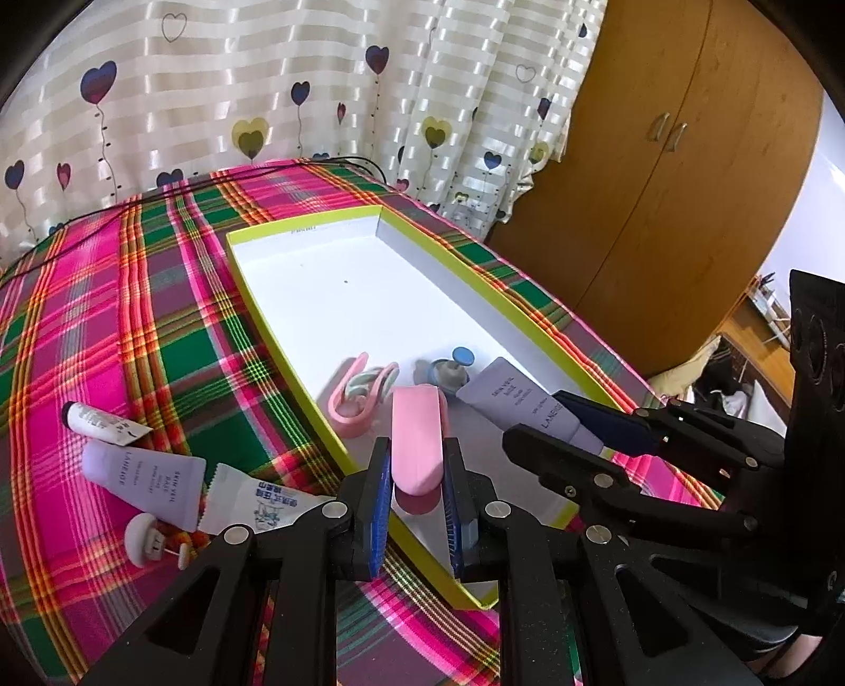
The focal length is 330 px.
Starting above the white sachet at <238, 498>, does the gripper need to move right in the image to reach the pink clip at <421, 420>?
Yes

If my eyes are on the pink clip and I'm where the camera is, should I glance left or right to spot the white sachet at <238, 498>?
Left

